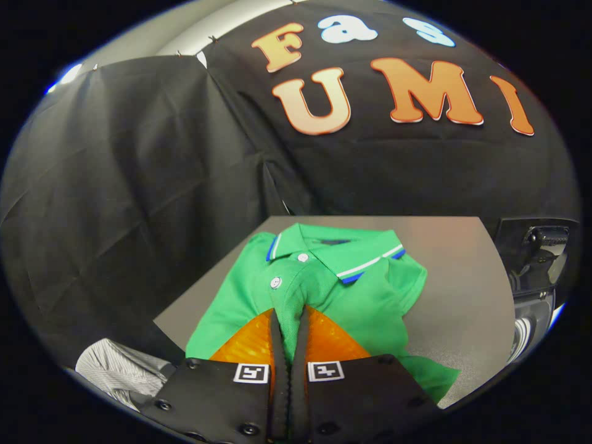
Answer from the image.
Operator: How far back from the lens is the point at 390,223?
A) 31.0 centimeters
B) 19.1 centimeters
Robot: A
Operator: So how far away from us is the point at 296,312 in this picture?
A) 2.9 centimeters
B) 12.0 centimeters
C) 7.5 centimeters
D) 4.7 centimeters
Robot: B
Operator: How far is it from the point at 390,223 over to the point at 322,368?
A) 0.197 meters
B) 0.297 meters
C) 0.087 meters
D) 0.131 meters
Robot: B
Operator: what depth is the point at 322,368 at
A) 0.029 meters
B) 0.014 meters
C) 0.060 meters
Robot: C
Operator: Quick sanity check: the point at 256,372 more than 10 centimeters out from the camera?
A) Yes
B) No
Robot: B
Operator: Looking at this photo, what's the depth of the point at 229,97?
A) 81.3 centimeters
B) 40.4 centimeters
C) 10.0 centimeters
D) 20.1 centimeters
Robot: A
